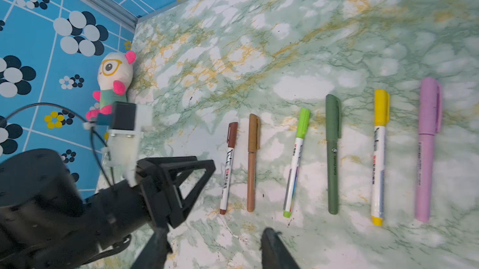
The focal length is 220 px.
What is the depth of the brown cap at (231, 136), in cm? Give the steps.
Physical span ≈ 4.0 cm
Opposite edges: (230, 147), (233, 122)
Span in the image = √((233 - 230)² + (147 - 122)²) = 25 px
Depth = focal length · physical span / span in the image = 220 · 4.0 / 25 = 35.2 cm
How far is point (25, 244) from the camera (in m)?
0.180
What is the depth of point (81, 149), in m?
0.671
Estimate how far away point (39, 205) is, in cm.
17.0
